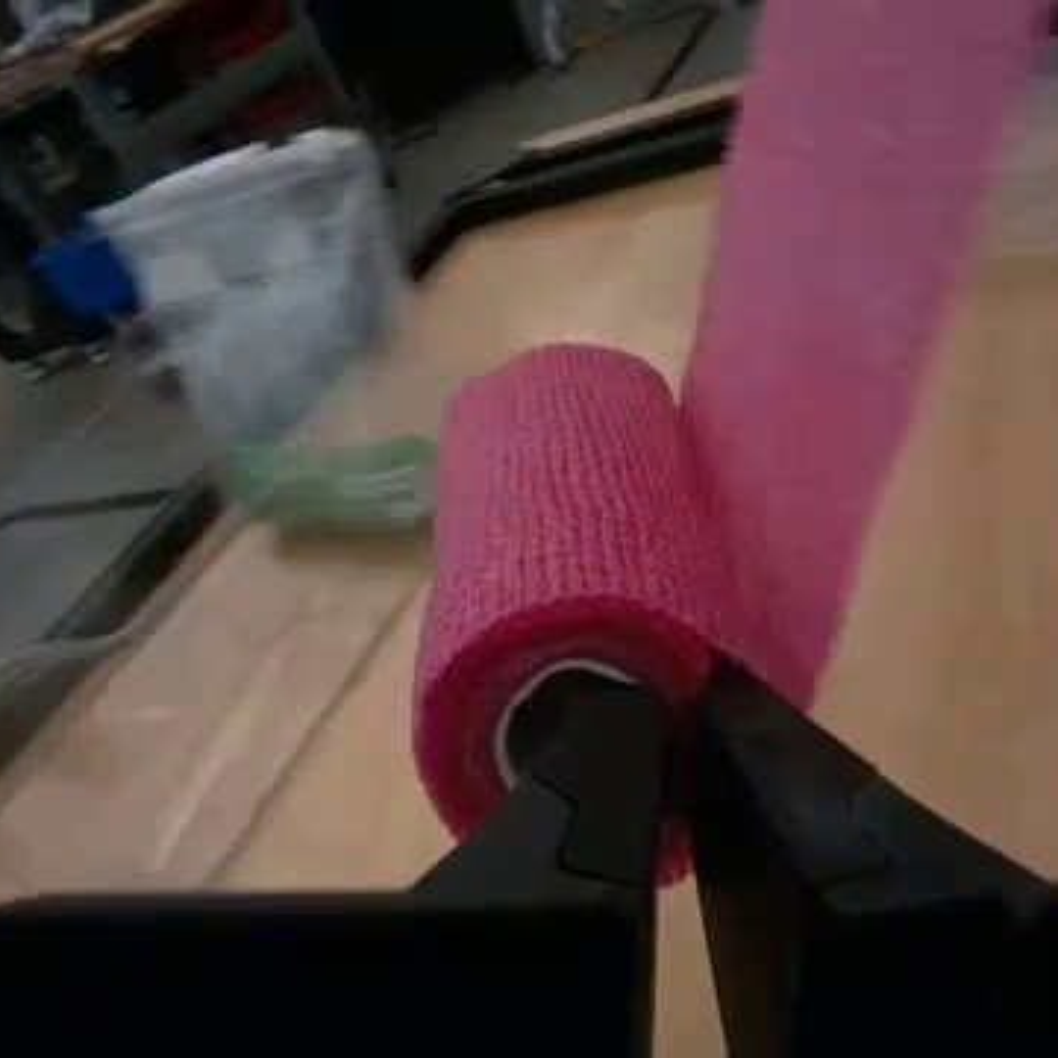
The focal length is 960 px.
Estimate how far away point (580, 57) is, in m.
4.475
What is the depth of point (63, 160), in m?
3.296
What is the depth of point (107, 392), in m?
3.352
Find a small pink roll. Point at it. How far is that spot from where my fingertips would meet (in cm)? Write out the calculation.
Where the fingertips would meet: at (673, 704), depth ≈ 11.0 cm
Small pink roll: at (583, 568), depth ≈ 9.8 cm
Ahead = object depth − fingertip depth = 9.8 − 11.0 = -1.2 cm
Right of the fingertips ≈ -1.0 cm
Down from the fingertips ≈ -1.6 cm
Total distance = √(ahead² + right² + down²) = √((-1.2)² + (-1.0)² + (-1.6)²) = 2.2 cm
